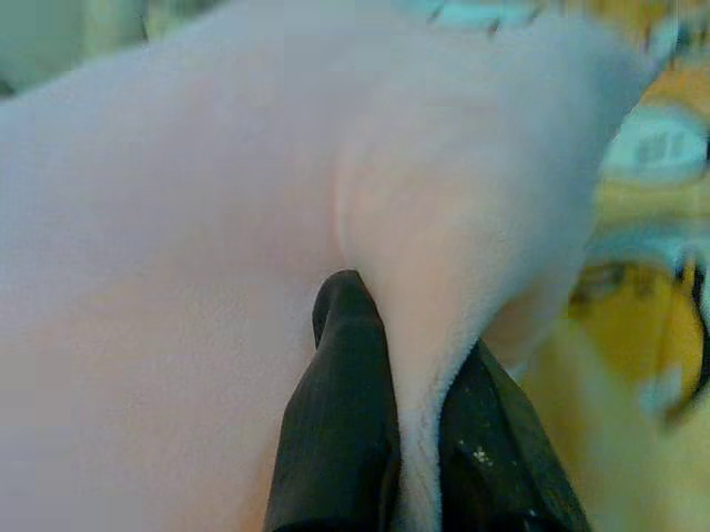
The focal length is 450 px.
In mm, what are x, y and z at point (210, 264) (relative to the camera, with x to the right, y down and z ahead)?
(-34, 0, 109)

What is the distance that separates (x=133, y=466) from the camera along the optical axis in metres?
0.086

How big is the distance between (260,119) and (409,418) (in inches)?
3.65

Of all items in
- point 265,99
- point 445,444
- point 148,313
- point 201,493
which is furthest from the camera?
point 265,99

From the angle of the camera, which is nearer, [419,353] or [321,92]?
[419,353]

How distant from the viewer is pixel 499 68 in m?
0.128

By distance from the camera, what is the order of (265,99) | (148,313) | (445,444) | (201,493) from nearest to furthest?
(445,444), (201,493), (148,313), (265,99)

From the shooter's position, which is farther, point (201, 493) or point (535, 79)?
point (535, 79)

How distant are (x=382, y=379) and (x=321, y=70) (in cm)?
10.0

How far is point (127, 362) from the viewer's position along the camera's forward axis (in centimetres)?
9.7

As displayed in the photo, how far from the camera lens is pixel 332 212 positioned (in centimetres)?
10.7

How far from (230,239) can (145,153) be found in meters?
0.035

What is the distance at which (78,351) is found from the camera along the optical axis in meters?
0.099

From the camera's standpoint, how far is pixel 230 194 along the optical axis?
115 mm

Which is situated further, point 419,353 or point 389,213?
point 389,213

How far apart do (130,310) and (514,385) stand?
0.277 ft

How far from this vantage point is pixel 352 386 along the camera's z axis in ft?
0.197

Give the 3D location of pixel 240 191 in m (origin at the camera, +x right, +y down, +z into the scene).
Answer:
(-0.029, -0.018, 0.115)

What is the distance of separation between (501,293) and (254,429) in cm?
5.5

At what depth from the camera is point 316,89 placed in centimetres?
12.6

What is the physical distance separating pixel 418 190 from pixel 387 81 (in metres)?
0.054

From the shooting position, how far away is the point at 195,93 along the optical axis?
12.6cm

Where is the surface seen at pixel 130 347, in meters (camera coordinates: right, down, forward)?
(-0.049, 0.018, 0.099)
